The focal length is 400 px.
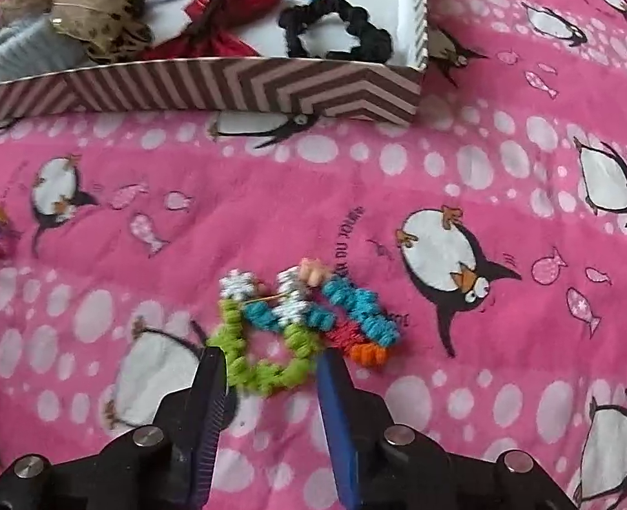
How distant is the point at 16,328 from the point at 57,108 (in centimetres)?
13.4

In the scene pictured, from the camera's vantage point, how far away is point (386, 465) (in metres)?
0.069

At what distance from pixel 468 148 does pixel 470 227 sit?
0.141 feet

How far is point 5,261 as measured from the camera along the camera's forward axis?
6.42 inches

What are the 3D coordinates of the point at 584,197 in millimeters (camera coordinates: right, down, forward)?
(138, -29, 167)

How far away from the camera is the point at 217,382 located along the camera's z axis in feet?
0.315

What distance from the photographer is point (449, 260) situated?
15.5 centimetres

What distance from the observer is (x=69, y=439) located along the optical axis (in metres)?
0.129

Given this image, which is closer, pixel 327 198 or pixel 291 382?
pixel 291 382

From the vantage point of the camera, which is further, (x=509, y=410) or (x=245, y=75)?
(x=245, y=75)

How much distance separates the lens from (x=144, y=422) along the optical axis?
133mm

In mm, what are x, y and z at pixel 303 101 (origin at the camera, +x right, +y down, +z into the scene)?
(-4, -71, 175)

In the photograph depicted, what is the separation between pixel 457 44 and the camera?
0.209 metres

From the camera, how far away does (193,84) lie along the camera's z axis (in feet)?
0.558

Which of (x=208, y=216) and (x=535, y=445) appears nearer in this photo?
(x=535, y=445)

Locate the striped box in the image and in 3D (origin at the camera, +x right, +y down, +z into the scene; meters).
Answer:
(196, 92), at (-0.055, -0.079, 0.176)

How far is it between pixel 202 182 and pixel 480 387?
0.145m

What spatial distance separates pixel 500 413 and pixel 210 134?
0.582 feet

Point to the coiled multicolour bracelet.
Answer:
(304,327)
